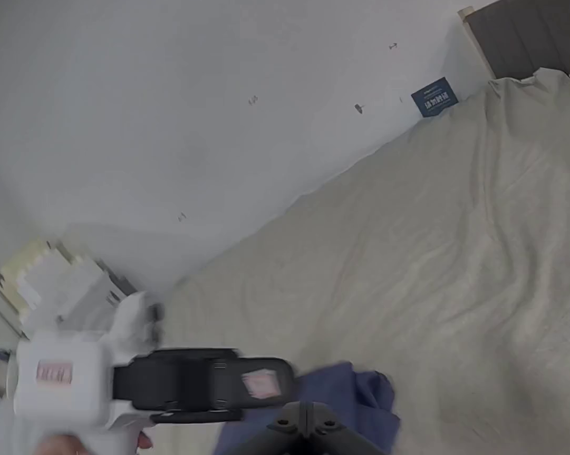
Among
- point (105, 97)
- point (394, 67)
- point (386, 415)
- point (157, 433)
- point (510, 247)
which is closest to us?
point (386, 415)

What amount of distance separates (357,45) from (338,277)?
1.013m

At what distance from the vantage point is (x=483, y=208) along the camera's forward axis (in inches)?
16.25

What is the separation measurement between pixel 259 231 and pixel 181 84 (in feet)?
2.496

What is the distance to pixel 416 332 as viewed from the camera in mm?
332

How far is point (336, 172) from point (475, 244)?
95.8cm

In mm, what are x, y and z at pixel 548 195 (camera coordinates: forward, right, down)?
(328, 384, -65)

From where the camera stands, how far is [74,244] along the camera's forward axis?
165.6 centimetres

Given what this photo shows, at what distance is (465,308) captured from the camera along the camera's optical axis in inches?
12.00

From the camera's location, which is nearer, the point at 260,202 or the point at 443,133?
the point at 443,133

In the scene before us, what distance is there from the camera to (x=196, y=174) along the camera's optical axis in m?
1.384

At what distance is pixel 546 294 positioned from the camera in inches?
9.27

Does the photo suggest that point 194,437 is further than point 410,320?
Yes

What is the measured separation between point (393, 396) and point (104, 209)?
172.6cm

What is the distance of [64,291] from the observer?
1.297 meters

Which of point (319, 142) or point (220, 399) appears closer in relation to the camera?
point (220, 399)

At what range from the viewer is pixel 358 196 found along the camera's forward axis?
81.5 centimetres

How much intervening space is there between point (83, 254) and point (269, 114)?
1463 mm

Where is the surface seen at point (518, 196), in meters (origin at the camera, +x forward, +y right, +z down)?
(0.375, 0.360, -0.063)

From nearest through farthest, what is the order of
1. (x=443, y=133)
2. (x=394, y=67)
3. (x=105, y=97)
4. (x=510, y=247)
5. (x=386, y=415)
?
(x=386, y=415) → (x=510, y=247) → (x=443, y=133) → (x=394, y=67) → (x=105, y=97)

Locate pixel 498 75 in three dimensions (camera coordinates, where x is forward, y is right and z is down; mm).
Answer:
(869, 788, -624)

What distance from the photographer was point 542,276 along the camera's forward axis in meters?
0.253

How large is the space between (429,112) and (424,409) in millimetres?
1208
